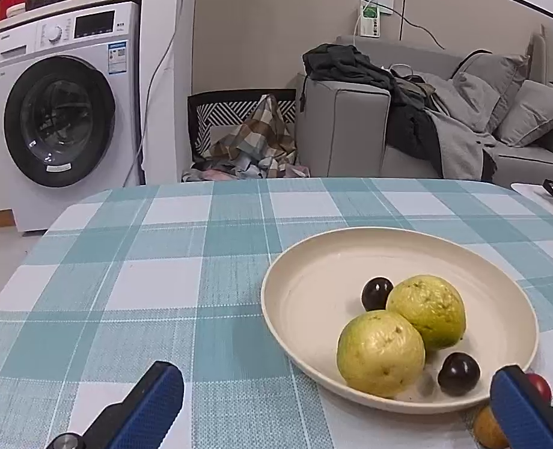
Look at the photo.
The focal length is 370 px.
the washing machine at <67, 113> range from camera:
1.30 meters
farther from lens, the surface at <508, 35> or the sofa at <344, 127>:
the surface at <508, 35>
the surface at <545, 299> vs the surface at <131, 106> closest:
the surface at <545, 299>
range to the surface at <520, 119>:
1.47 meters
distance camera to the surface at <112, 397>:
0.22 meters
